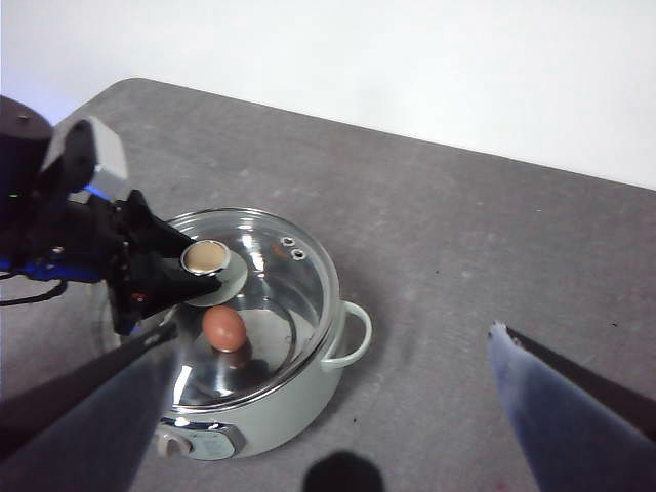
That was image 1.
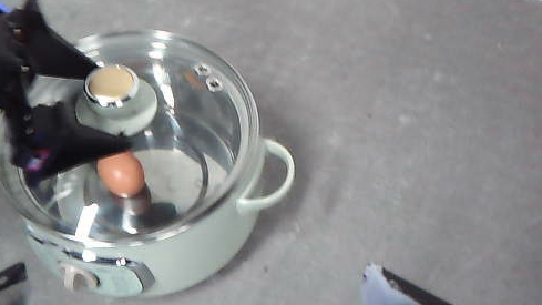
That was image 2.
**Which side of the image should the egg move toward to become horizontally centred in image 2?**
right

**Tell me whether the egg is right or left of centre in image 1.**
left

